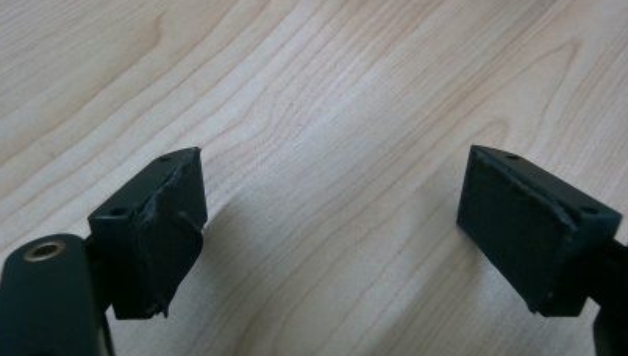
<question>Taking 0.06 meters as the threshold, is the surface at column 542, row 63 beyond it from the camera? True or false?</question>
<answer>True</answer>
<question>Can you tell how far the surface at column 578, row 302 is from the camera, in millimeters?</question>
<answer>62 millimeters</answer>
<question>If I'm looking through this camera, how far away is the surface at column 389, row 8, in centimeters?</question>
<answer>13.8 centimeters</answer>
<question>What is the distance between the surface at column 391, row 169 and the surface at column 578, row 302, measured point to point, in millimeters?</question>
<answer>58 millimeters</answer>
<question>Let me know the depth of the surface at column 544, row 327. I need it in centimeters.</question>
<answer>8.9 centimeters</answer>
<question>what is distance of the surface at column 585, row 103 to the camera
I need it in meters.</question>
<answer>0.117 meters</answer>
